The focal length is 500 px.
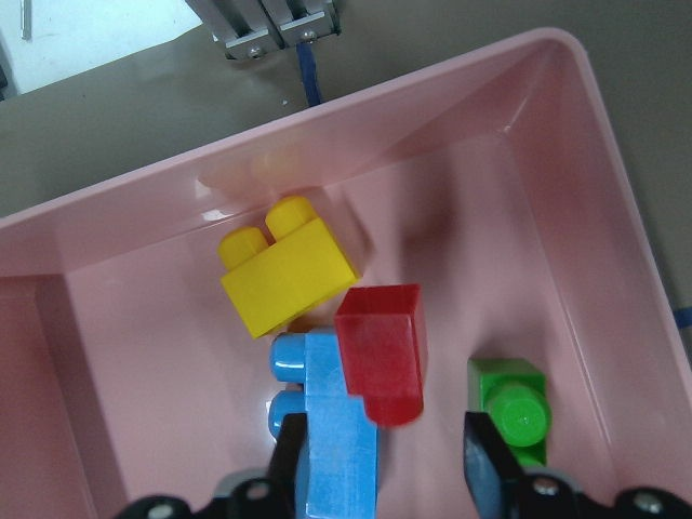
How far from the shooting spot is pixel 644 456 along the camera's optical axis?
22.9 centimetres

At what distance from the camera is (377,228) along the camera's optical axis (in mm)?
291

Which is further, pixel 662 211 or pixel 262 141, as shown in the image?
pixel 662 211

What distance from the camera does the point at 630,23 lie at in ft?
0.903

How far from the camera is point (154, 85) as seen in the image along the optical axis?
308 mm

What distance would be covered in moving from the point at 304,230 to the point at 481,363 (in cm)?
12.0

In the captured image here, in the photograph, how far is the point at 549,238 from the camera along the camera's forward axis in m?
0.267

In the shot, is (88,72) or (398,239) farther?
(88,72)

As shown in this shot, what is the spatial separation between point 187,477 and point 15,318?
5.55 inches

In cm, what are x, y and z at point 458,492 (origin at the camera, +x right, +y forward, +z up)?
(6.3, 28.5, -13.2)

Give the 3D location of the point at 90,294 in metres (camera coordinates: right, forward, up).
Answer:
(-0.160, 0.312, -0.022)

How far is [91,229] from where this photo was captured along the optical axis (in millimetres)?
245

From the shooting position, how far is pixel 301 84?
0.976 feet

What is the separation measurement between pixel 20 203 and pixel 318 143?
0.220 metres

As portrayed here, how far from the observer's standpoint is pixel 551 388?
0.914 feet

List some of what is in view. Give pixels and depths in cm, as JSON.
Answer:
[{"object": "blue block", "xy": [341, 434], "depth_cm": 25.8}, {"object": "red block", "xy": [378, 350], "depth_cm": 18.5}]

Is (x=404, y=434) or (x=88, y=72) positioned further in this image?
(x=88, y=72)
